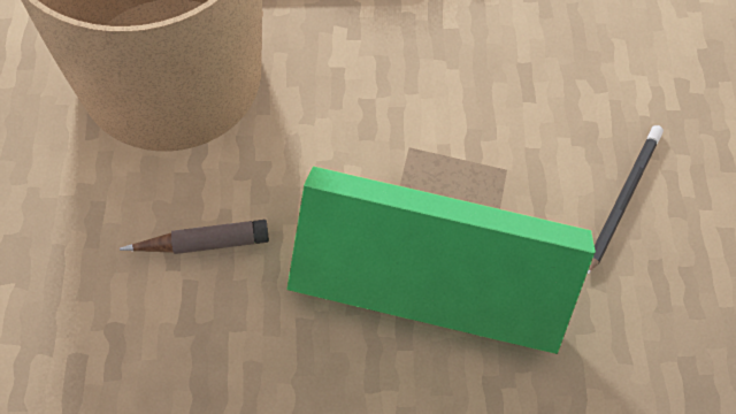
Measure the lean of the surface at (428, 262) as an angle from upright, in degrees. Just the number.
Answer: 37
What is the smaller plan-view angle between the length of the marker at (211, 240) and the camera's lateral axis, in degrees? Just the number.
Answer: 9
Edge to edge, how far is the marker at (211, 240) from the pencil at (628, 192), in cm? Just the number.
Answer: 20.2
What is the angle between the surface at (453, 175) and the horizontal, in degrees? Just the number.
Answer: 0
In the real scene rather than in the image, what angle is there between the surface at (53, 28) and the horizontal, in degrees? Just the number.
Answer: 89
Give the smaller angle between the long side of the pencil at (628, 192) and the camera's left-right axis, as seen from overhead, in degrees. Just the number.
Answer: 60
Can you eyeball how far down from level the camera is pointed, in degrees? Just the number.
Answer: 65
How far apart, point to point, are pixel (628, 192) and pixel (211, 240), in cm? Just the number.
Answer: 27.3
